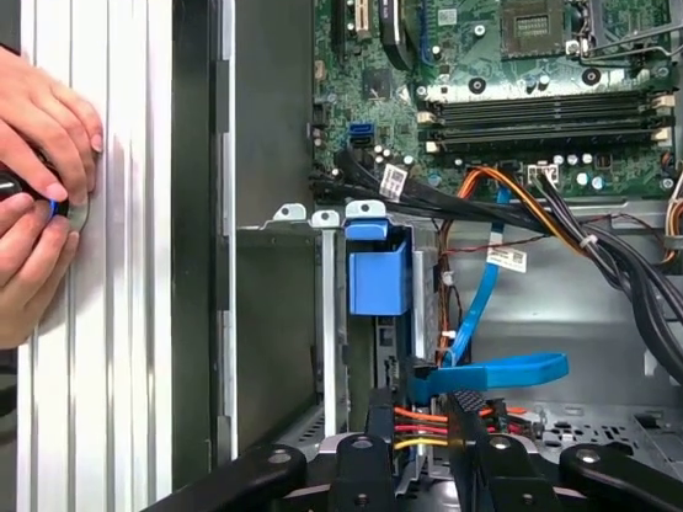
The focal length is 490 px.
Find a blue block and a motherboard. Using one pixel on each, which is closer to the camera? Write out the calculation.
Blue block: at (378, 276), depth ~ 20.6 cm
Motherboard: at (510, 46), depth ~ 33.7 cm
Compare the depths: 20.6 < 33.7
Closer to the camera: blue block
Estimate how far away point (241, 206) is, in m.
0.226
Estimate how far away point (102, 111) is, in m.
0.428
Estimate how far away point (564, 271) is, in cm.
34.2
